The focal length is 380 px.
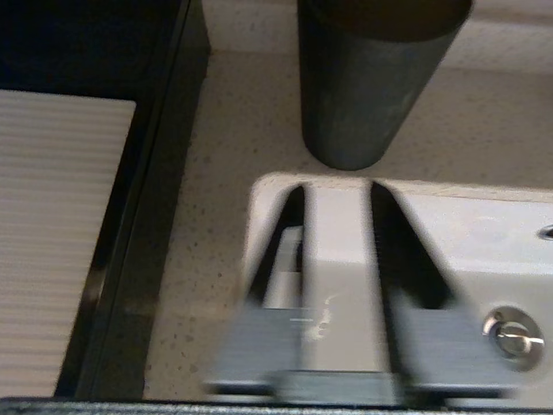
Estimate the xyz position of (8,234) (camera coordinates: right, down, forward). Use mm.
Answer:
(-110, 11, 163)

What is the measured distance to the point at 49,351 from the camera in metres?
0.14

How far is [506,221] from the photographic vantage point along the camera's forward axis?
27.8 centimetres

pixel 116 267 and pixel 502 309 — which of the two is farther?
pixel 502 309

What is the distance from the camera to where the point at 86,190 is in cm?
17.3

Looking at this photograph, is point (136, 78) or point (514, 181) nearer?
point (136, 78)

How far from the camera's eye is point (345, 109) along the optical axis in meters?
0.19

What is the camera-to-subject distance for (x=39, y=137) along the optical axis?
18.4 cm

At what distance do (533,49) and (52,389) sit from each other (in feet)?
1.22

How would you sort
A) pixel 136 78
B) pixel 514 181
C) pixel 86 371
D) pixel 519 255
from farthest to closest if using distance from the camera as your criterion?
pixel 519 255, pixel 514 181, pixel 136 78, pixel 86 371

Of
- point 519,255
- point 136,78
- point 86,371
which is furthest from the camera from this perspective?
point 519,255

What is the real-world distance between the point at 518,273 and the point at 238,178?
28.8 centimetres

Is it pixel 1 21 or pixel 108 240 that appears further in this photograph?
pixel 1 21

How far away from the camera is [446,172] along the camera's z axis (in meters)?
0.26

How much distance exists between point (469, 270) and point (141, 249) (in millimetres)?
306

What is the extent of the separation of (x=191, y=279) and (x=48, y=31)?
0.15 meters

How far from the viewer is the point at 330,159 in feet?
0.81

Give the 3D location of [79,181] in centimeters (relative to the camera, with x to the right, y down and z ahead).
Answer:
(-8.7, -1.2, 17.5)

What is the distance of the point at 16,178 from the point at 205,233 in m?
0.10

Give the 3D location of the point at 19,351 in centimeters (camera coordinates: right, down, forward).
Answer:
(-9.3, 5.2, 14.3)

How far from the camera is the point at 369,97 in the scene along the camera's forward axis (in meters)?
0.18

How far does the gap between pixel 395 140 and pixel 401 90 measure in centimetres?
10.1

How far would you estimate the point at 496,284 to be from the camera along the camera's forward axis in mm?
344
